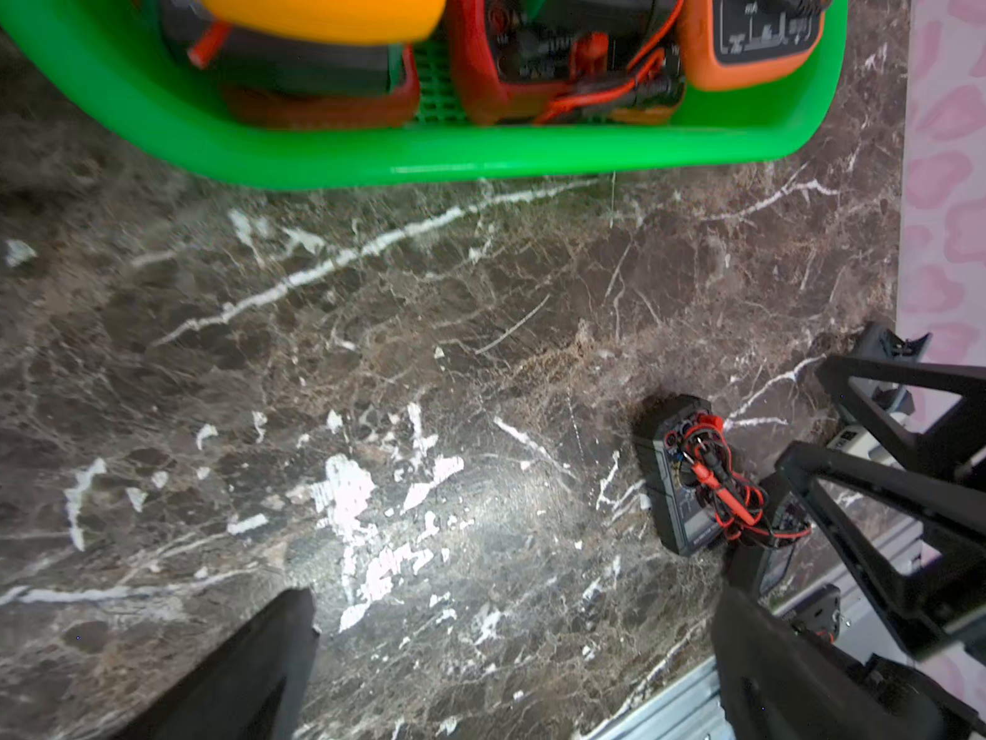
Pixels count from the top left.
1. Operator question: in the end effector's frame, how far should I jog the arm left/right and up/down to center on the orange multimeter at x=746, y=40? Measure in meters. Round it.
Right by 0.12 m, up by 0.13 m.
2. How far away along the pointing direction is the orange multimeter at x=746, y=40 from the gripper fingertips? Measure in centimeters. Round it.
20 cm.
